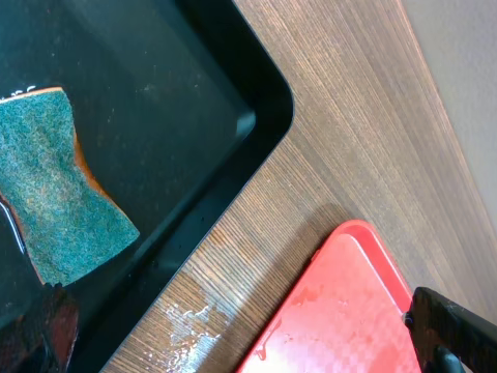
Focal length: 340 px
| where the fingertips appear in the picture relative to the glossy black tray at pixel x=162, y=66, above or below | below |
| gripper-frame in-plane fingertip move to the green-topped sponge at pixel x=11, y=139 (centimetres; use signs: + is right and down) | (-10.1, -2.7) |
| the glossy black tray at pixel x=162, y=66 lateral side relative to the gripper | left |
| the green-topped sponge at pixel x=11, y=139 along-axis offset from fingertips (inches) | 2.8 |
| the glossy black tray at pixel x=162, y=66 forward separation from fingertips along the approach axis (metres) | 0.158 |
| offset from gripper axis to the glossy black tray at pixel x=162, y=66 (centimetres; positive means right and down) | (-5.1, -4.7) |
